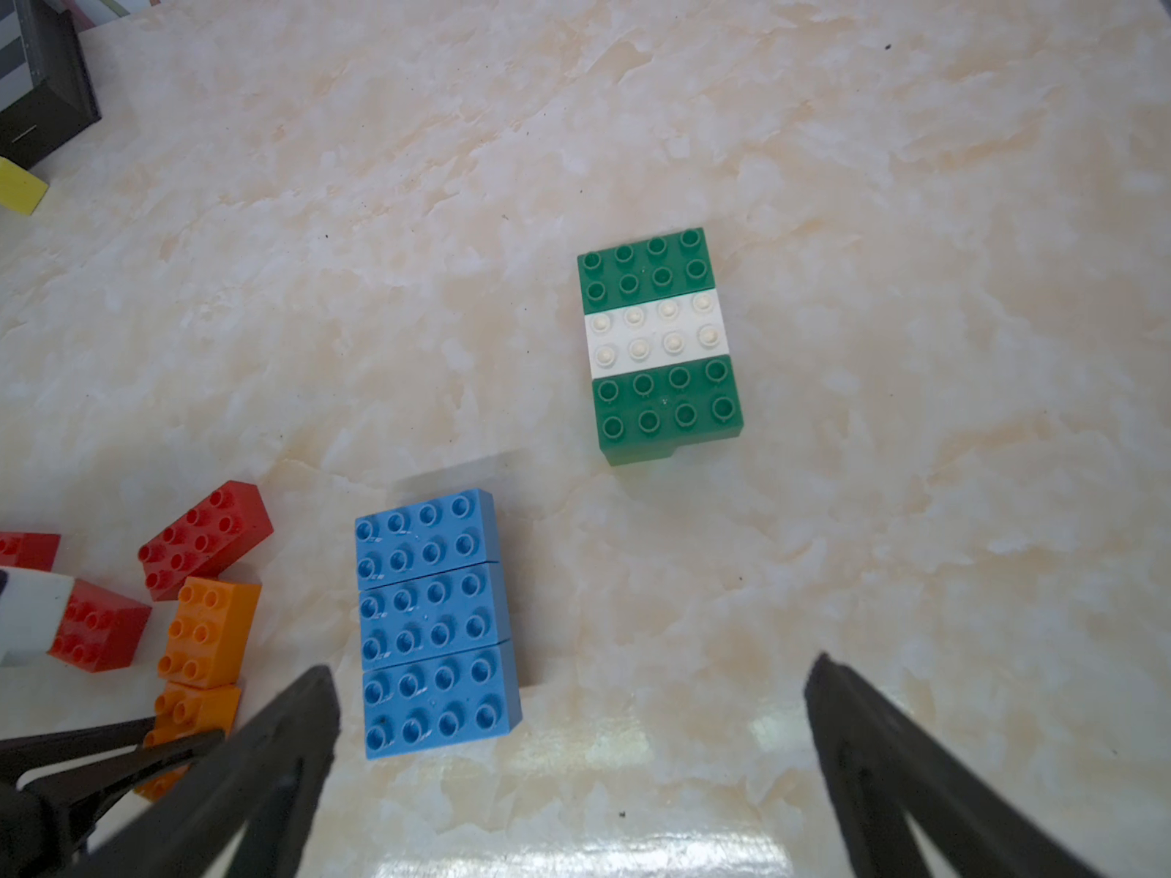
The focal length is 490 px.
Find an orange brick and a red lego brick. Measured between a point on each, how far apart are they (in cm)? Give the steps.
Orange brick: at (210, 626), depth ≈ 26.0 cm
Red lego brick: at (225, 525), depth ≈ 27.4 cm
Gap in the image plane ≈ 4.7 cm
Depth gap = 27.4 - 26.0 = 1.4 cm
Distance = sqrt(gap in the image plane^2 + depth gap^2) = sqrt(4.7^2 + 1.4^2) = 4.9 cm
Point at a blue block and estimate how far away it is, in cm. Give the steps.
Position in the image: (449, 699)
Opposite edges: (364, 714), (518, 685)
Apparent span = sqrt((518 - 364)^2 + (714 - 685)^2) = 157 px
True span ≈ 6.8 cm
Depth = focal length * true span / apparent span = 490 * 6.8 / 157 = 21.2 cm
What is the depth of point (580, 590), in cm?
24.8
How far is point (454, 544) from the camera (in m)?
0.222
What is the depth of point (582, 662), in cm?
23.9
